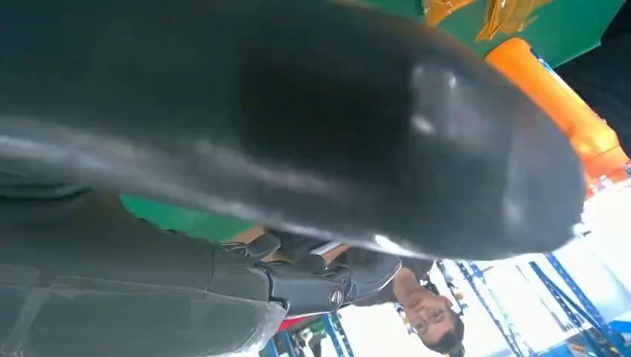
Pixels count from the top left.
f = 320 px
1. Using depth, how far is the point at (486, 47) from the point at (514, 44), in centimeters? Tell me briefly.
As the crow flies, the point at (486, 47) to the point at (514, 44) is 5.2 cm.
2. How far does the point at (514, 44) lie from the point of view of this shot, in centimeters? Tell me briefly.
The depth of the point at (514, 44) is 56.0 cm.
3. Along the viewing direction, how far away is the point at (486, 47), in centimeters? Tell me briefly.
The distance from the camera to the point at (486, 47) is 55.7 cm.
